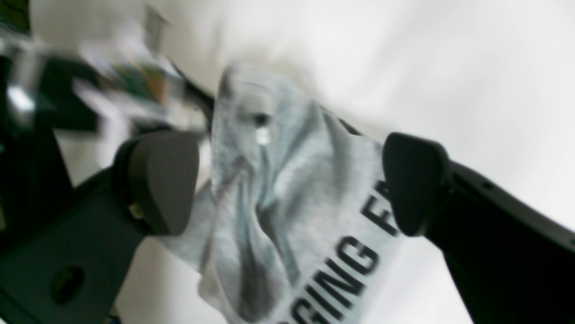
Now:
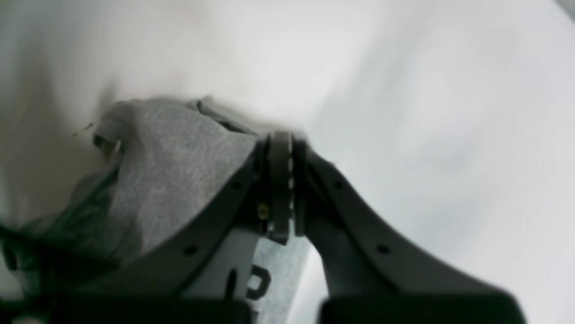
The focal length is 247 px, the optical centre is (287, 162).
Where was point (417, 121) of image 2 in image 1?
[517, 145]
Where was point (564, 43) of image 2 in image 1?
out of view
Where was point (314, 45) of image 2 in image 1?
[424, 55]
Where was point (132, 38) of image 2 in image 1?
[249, 25]
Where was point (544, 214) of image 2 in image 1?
out of view
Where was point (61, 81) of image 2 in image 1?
[181, 57]
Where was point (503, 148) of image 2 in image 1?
out of view
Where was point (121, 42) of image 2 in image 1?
[237, 28]
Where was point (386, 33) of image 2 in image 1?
[498, 53]
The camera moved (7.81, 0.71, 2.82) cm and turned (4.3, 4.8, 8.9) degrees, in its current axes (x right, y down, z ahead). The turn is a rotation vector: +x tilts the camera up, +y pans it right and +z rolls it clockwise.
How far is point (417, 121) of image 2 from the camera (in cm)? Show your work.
Same point in image 1: (517, 145)
Lens distortion: small
Without the rotation = (517, 145) rotated by (-4.3, -4.8, -8.9) degrees = (476, 133)
Disparity in x = 476 - 417 = 59 px
Pixels from centre = 476 - 287 = 189 px
Depth = (focal length * move right - pixels from centre * move ahead) / disparity = (247 * 7.81 - 189 * 2.82) / 59 = (1929.07 - 532.98) / 59 = 1396.09 / 59 = 23.7 cm
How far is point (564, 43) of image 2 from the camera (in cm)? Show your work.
Same point in image 1: out of view, so can't triangulate
Depth ~ 23.9 cm
